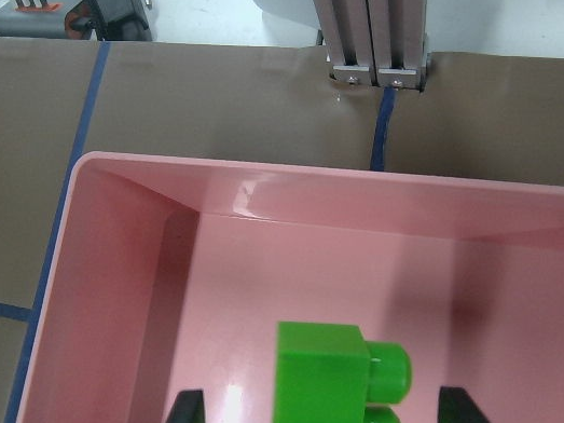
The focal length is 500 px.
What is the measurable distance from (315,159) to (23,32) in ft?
1.197

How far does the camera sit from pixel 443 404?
0.466ft

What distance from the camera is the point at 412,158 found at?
13.90 inches

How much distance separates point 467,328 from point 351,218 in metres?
0.102

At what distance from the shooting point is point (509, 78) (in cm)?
35.0

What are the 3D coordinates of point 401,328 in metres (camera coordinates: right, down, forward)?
(0.078, 0.077, 0.326)

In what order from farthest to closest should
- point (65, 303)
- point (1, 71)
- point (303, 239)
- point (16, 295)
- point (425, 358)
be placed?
point (1, 71) → point (16, 295) → point (303, 239) → point (425, 358) → point (65, 303)

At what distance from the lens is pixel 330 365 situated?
0.139 metres

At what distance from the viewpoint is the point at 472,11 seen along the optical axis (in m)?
0.447

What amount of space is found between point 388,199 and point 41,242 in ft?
0.956

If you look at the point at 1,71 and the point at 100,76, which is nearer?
the point at 100,76

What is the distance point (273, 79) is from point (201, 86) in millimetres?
60

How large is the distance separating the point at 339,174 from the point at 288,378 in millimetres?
134

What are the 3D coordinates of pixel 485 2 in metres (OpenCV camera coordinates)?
(0.180, -0.184, 0.448)

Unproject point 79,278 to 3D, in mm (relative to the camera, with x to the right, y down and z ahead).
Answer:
(-122, 41, 300)

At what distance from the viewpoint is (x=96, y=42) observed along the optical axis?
445 millimetres

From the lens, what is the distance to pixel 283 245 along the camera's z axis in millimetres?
358

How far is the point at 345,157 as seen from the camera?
0.365 meters

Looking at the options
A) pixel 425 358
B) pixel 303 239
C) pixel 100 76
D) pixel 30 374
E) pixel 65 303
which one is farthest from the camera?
pixel 100 76

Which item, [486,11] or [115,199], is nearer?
[115,199]

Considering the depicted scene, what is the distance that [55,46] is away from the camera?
1.491 feet

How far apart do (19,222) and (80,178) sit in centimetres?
16.3
